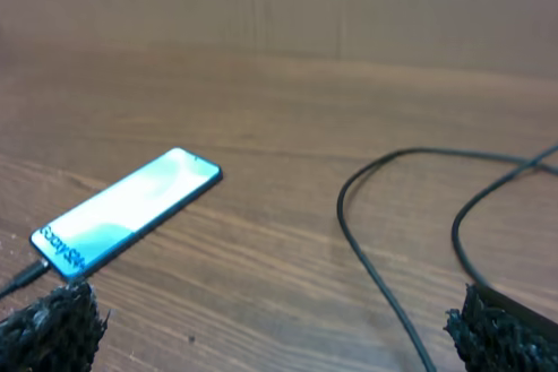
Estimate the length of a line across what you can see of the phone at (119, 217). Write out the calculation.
Real span: about 15.7 cm
Opposite edges: (49, 260), (212, 162)
Span in pixels = sqrt((212 - 49)^2 + (260 - 162)^2) = 190 px
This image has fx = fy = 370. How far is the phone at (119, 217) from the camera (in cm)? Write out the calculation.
Depth = focal length * real span / span in pixels = 370 * 15.7 / 190 = 30.6 cm
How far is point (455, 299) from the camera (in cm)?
24.3
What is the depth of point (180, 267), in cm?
27.7
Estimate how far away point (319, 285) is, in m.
0.257
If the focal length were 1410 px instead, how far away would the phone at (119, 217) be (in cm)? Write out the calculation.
Depth = focal length * real span / span in pixels = 1410 * 15.7 / 190 = 116.5 cm
